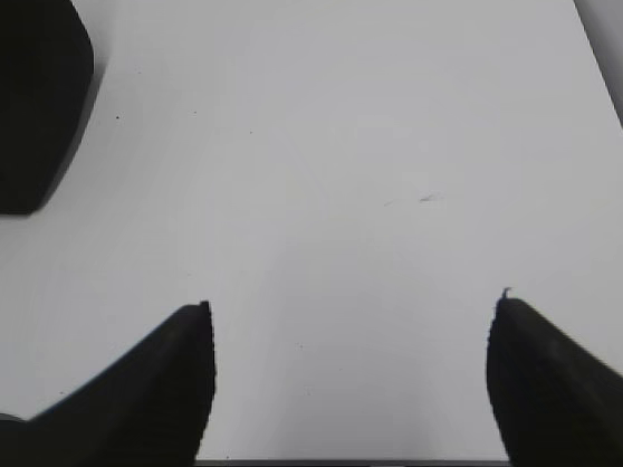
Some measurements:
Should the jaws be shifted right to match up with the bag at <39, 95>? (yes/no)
No.
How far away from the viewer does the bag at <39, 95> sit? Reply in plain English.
Maybe 0.357 metres.
